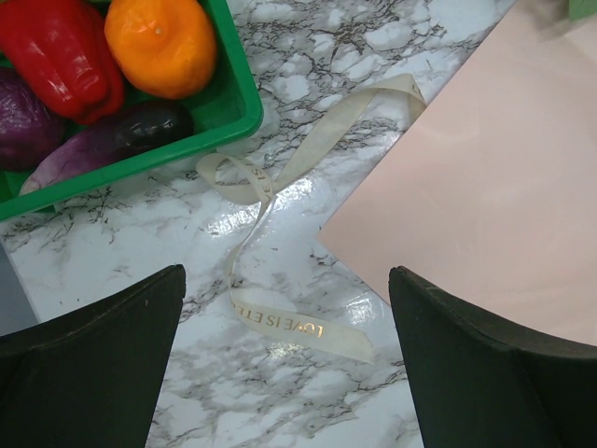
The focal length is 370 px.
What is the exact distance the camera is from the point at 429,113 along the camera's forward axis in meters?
0.31

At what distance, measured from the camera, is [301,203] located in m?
0.32

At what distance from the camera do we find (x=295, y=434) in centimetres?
32.5

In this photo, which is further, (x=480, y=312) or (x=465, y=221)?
(x=465, y=221)

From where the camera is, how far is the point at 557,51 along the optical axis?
306 mm

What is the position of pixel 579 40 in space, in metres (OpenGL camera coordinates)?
(0.235, 0.159, -0.306)

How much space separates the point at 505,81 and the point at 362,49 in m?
0.12

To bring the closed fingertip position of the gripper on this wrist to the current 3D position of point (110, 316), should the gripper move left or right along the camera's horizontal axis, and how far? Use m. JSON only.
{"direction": "left", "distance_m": 0.042}

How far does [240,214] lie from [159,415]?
19.7 centimetres

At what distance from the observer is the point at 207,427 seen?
1.071ft

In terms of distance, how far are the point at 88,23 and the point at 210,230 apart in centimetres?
17.5

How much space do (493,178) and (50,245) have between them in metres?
0.39

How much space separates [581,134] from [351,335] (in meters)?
0.26

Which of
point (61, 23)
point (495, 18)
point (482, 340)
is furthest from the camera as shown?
point (495, 18)

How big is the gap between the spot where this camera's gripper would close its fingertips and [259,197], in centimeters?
17.4

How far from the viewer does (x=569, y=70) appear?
0.31 m

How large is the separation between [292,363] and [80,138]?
253 millimetres

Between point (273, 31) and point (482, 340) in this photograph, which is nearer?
point (482, 340)

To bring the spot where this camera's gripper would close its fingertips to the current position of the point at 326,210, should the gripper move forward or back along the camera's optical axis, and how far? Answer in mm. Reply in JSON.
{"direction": "forward", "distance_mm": 167}

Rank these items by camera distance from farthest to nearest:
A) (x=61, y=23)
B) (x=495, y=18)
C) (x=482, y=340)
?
(x=495, y=18), (x=61, y=23), (x=482, y=340)

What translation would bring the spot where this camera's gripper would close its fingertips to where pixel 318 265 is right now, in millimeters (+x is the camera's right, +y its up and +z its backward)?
(22, -13, -169)

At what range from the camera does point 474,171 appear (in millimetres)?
312

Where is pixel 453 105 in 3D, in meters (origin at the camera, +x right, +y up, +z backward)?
(0.130, 0.105, -0.310)

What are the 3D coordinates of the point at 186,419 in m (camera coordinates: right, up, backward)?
(-0.104, -0.172, -0.326)

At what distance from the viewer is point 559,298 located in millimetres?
315

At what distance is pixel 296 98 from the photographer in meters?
0.31

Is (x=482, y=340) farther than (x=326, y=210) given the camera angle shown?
No
